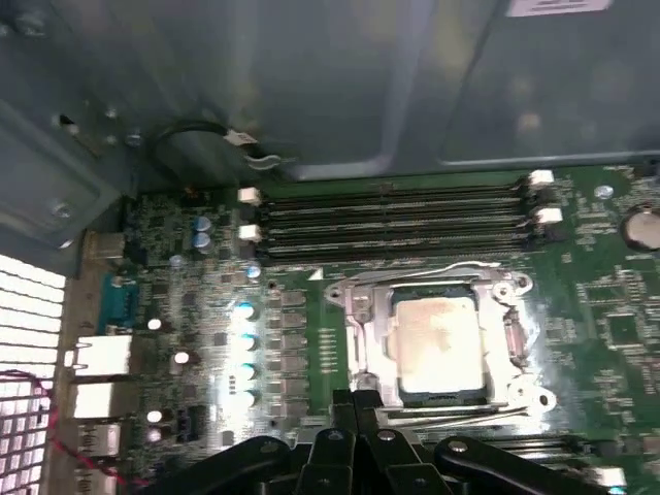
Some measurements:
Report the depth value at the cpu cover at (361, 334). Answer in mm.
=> Estimated at 197 mm.
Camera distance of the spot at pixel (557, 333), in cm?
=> About 19.8 cm from the camera.
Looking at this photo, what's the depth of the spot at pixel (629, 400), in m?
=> 0.188 m, roughly.
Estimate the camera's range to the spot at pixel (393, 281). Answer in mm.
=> 205 mm, roughly.
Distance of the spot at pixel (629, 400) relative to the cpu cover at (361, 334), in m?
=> Just about 0.128 m.
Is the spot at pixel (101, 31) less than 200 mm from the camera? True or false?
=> true
